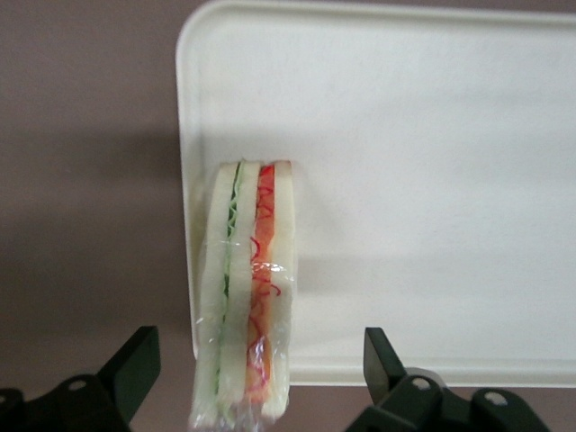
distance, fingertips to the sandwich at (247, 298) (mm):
22
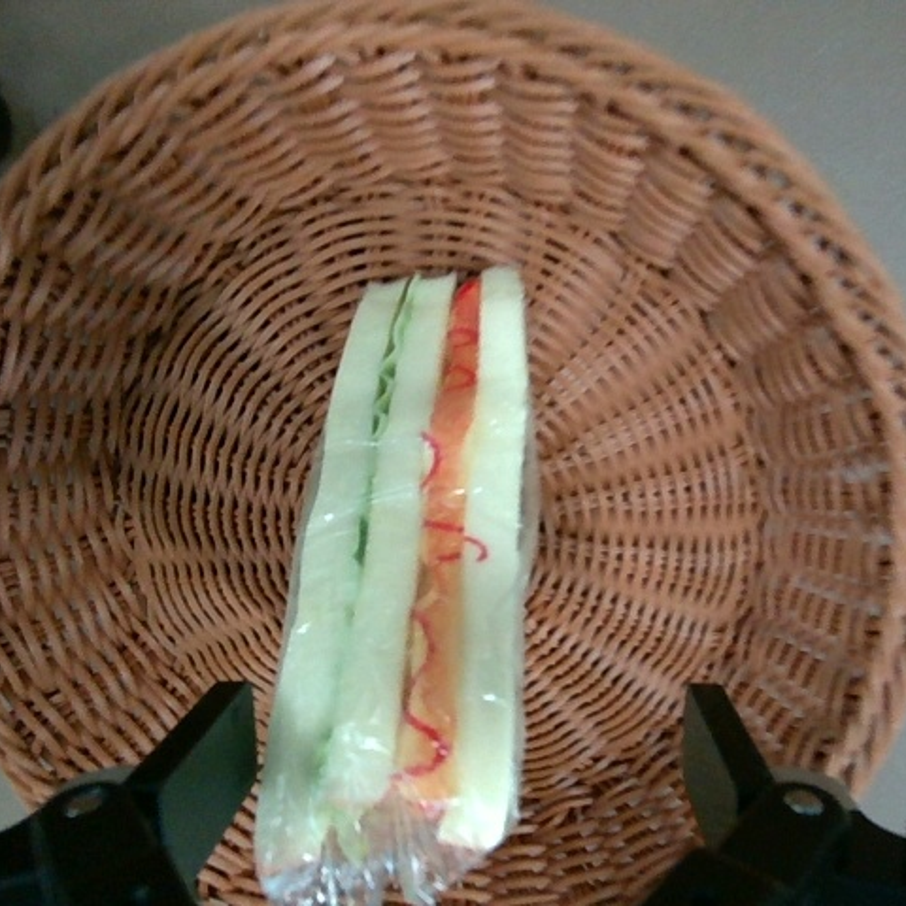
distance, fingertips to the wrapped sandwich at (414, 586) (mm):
30
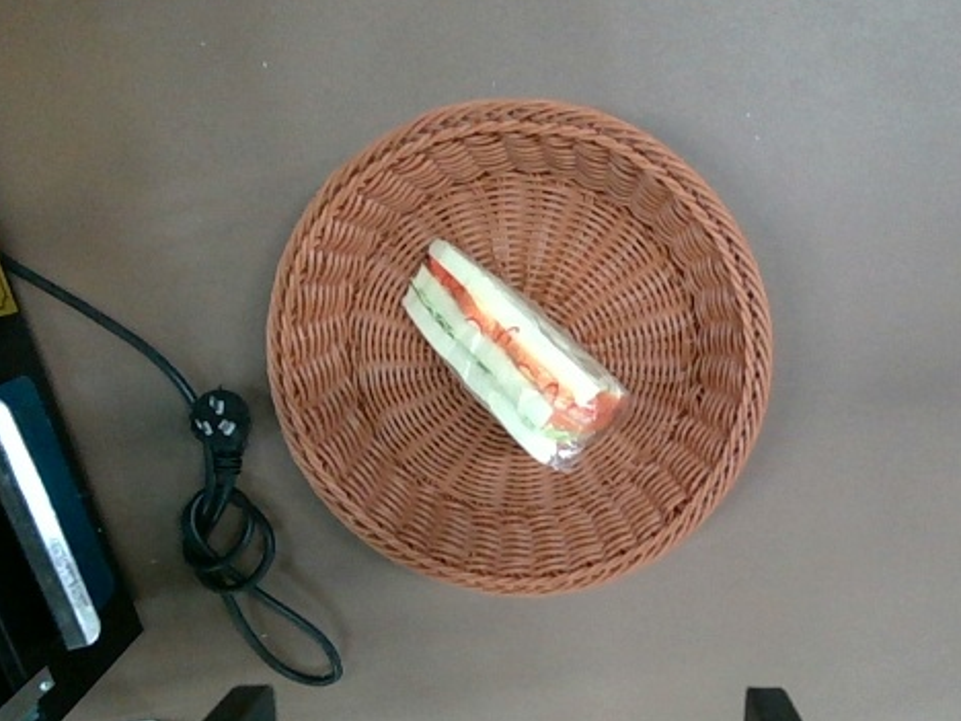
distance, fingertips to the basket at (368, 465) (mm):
375
